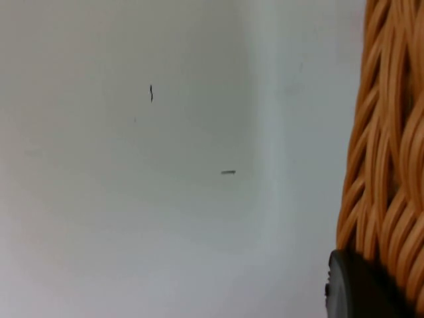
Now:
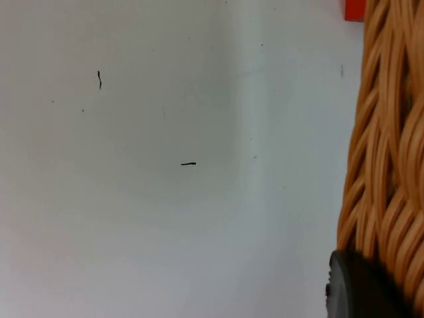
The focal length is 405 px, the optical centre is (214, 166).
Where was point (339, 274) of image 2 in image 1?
on the gripper
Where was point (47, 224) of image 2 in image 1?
[99, 229]
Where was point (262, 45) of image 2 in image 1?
[300, 70]
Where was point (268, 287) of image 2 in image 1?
[299, 302]
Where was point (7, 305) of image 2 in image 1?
[59, 302]
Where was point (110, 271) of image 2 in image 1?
[152, 276]
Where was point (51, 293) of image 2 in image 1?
[98, 294]
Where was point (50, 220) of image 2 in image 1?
[102, 225]
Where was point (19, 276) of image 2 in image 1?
[71, 276]
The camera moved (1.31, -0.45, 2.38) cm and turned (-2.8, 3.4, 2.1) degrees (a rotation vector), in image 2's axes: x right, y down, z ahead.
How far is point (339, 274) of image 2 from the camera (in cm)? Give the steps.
In image 1: it moves with the camera, so can't triangulate
Depth ≈ 10.6 cm
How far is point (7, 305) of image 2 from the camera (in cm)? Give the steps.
In image 1: (59, 302)
Lens distortion: small
Without the rotation = (59, 302) rotated by (2.8, -3.4, -2.1) degrees = (38, 289)
Shift in x = 38 - 7 = 31 px
Pixels from centre = 38 - 214 = -176 px
Depth = (focal length * move right - pixels from centre * move ahead) / shift = (405 * 1.31 - (-176) * 2.38) / 31 = (530.55 - (-418.88)) / 31 = 949.43 / 31 = 30.6 cm
